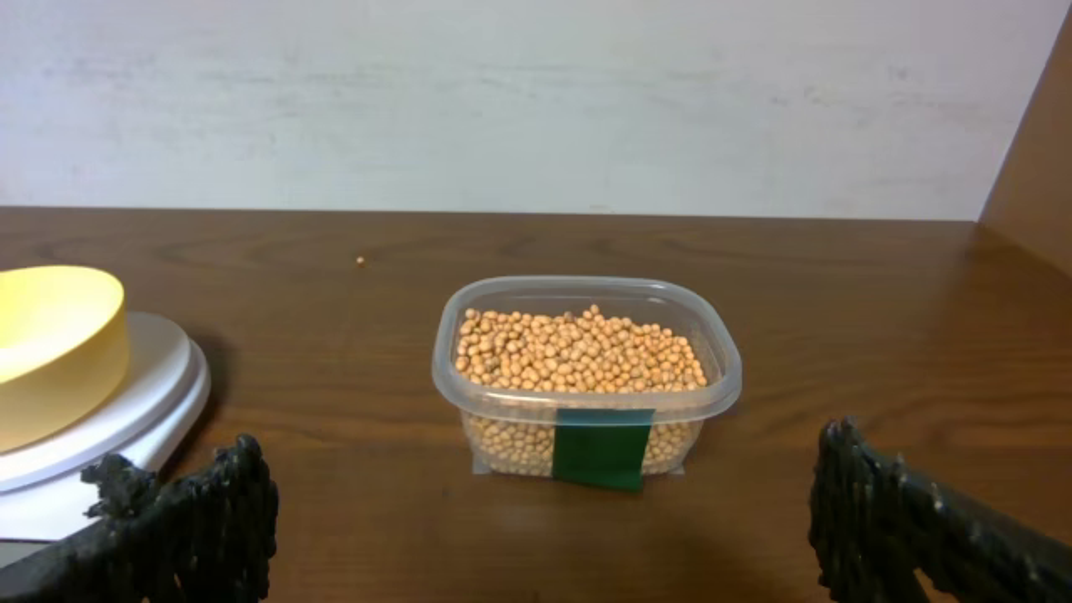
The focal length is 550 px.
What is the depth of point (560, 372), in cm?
28.4
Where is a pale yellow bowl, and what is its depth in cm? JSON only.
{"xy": [46, 324], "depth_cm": 31.8}
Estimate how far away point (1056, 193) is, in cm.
54.4
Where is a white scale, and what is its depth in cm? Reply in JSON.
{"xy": [139, 424], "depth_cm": 28.0}
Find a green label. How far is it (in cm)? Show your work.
Pixel: (600, 436)
Edge pixels: (554, 442), (644, 450)
Span in pixels = sqrt((644 - 554)**2 + (450 - 442)**2) = 90 px
True span ~ 4.5 cm
Depth = focal length * true span / span in pixels = 550 * 4.5 / 90 = 27.5 cm
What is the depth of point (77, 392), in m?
0.260
